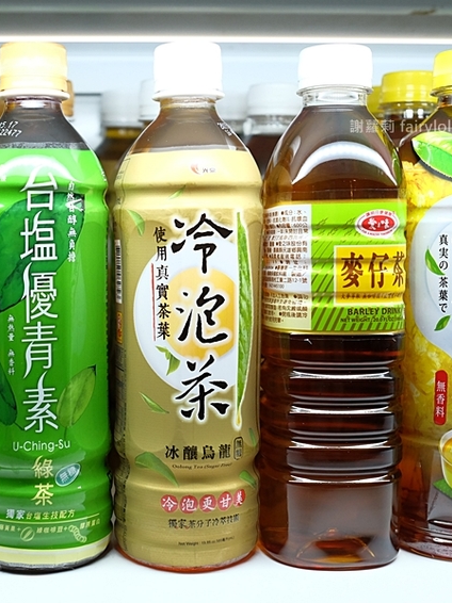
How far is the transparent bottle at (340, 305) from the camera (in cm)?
40.3
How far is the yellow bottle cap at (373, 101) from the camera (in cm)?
52.5
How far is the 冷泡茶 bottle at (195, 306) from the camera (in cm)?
40.2
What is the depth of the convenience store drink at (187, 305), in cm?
40.2
